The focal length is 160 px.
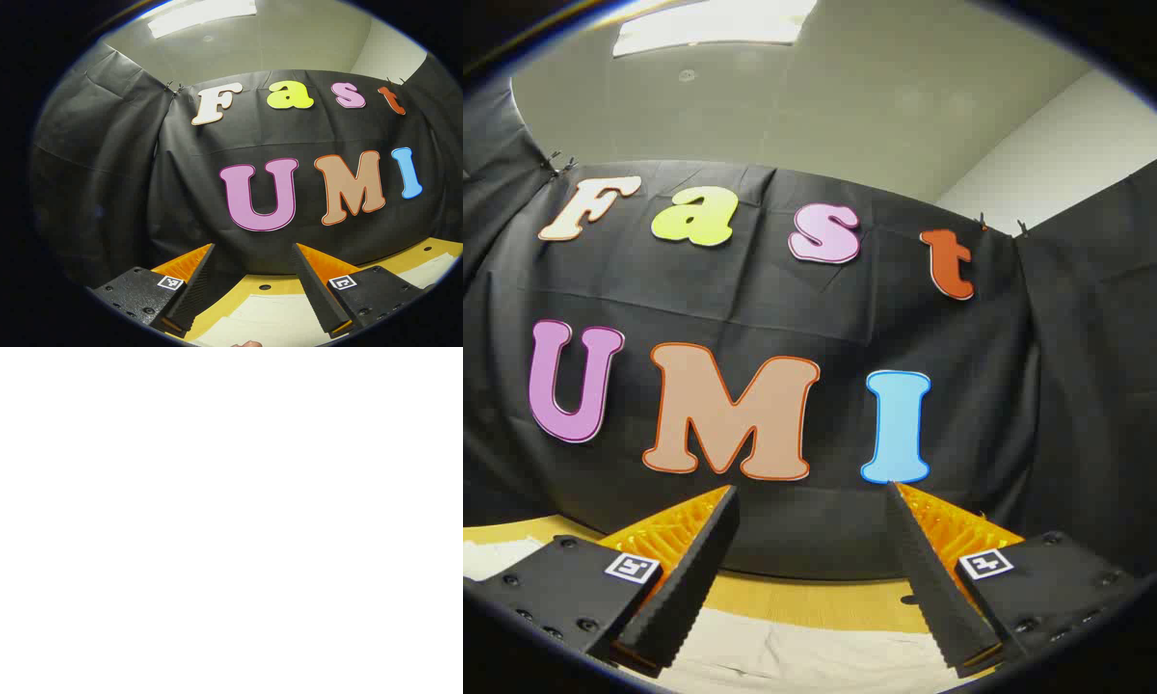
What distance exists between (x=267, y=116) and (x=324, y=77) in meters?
0.528

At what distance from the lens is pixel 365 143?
19.31 inches

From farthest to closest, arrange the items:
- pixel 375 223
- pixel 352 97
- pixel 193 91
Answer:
1. pixel 193 91
2. pixel 352 97
3. pixel 375 223

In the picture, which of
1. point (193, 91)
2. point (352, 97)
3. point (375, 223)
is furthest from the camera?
point (193, 91)

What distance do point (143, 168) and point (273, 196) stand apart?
60.6 centimetres

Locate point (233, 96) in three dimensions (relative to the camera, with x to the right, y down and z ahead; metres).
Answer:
(-0.004, -0.461, 0.732)

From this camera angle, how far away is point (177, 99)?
809mm

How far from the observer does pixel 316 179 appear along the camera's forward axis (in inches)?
20.69

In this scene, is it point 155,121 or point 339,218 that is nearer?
point 339,218

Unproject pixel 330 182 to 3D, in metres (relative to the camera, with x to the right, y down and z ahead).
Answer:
(0.378, 0.038, 0.503)

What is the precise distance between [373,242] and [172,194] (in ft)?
3.147

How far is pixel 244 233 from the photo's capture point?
57.9 centimetres

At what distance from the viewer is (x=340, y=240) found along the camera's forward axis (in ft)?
1.522

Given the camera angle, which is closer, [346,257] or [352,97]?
[346,257]

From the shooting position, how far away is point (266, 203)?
57.0 cm

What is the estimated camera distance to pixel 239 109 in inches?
27.66

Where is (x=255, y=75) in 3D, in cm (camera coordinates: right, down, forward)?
(11.0, -67.5, 74.5)

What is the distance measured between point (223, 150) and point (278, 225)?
41.3 centimetres

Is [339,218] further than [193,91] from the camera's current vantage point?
No

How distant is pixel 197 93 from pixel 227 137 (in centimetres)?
42.7

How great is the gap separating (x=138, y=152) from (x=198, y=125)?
13.28 inches

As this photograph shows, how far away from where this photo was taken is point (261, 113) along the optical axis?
2.179ft

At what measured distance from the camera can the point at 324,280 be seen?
0.060 meters
